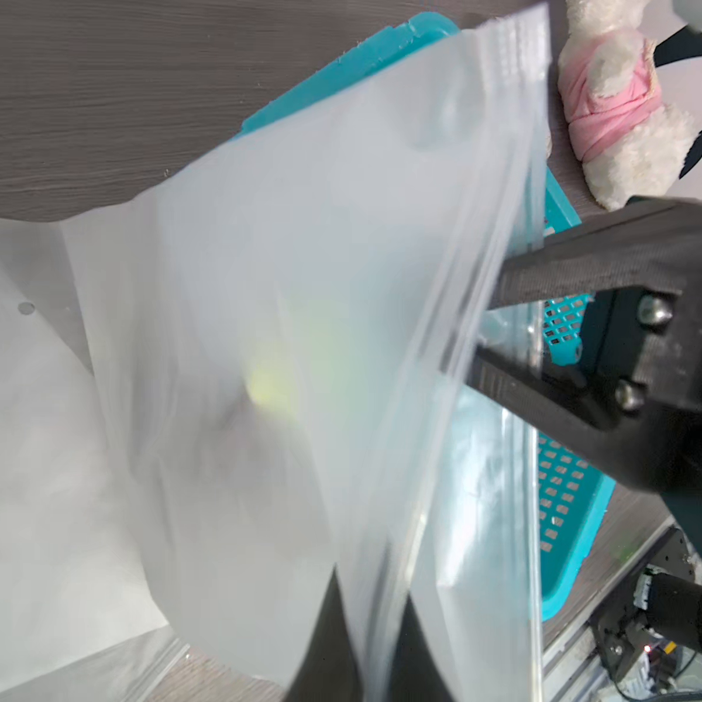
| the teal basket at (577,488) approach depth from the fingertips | 6.5 inches |
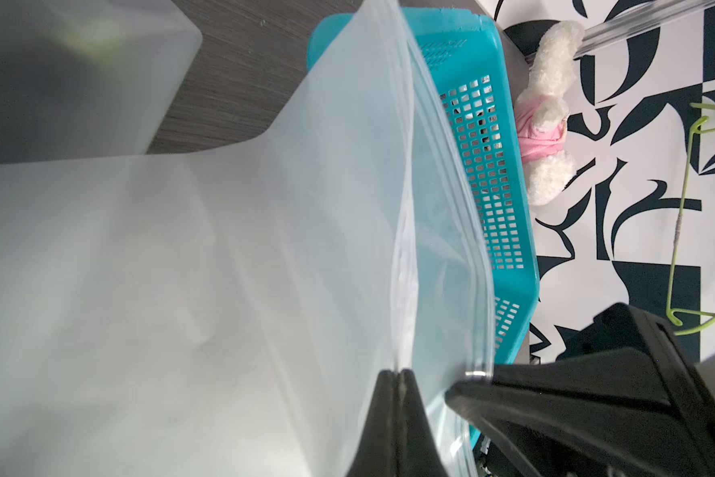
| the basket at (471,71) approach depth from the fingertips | 11.6 inches |
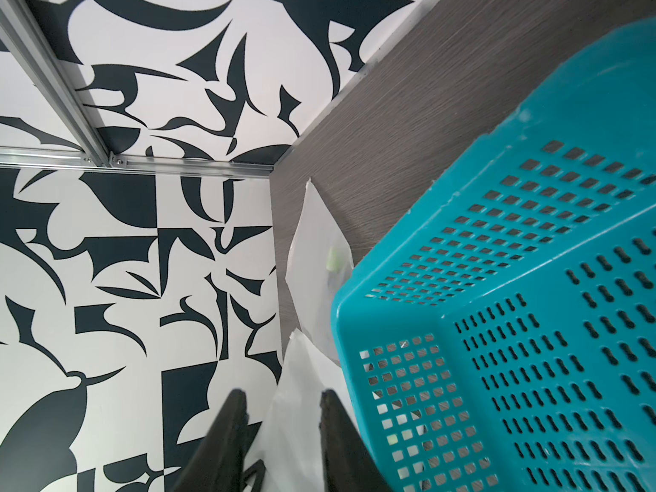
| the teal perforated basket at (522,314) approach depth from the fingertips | 4.3 inches |
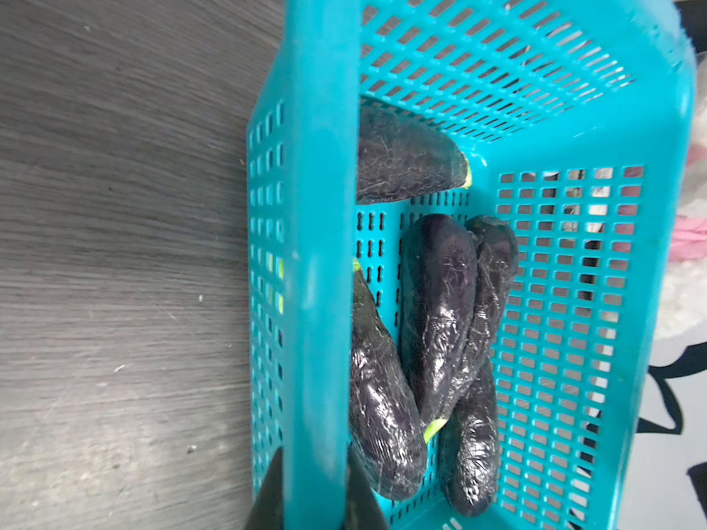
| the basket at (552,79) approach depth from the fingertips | 4.5 inches |
